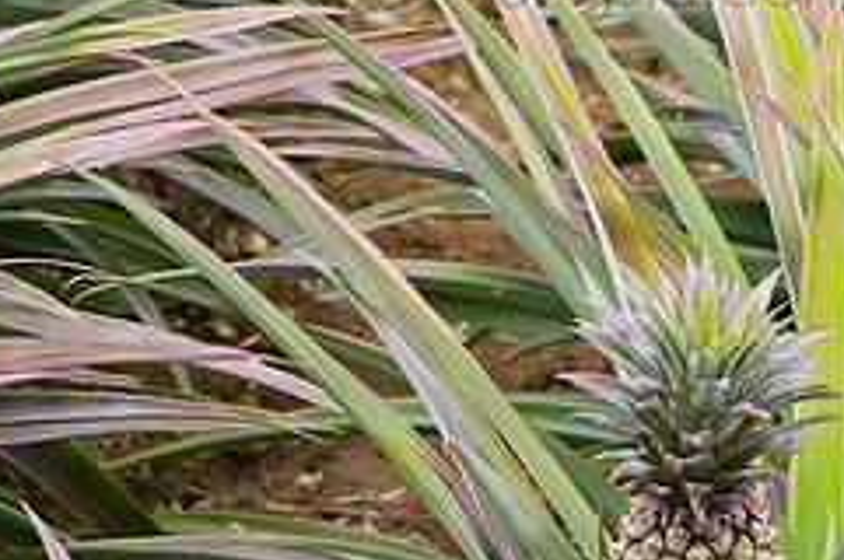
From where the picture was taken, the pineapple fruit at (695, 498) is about 1.74 meters away.
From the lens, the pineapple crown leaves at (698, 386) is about 1.72 meters away.
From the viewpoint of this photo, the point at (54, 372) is 2.16 meters away.
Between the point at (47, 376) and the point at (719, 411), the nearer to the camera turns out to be the point at (719, 411).
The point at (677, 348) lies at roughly 1.74 meters from the camera.
